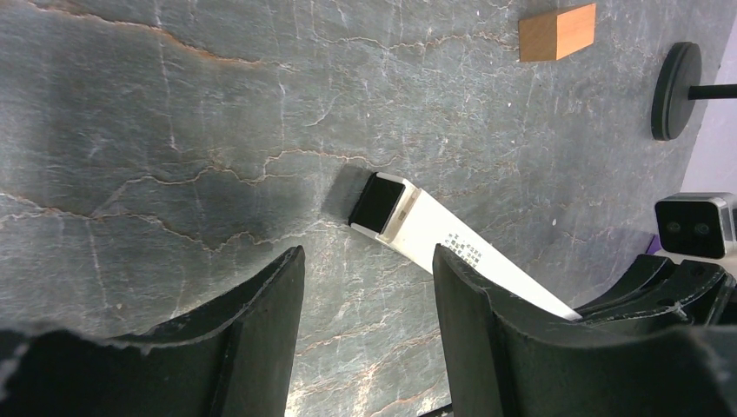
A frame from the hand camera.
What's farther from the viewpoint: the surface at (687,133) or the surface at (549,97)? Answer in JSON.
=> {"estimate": "surface at (687,133)"}
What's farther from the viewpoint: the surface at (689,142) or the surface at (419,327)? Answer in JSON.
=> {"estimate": "surface at (689,142)"}
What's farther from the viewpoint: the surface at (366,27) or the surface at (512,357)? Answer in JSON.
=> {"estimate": "surface at (366,27)"}
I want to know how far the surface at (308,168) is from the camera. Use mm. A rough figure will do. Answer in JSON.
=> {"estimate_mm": 157}
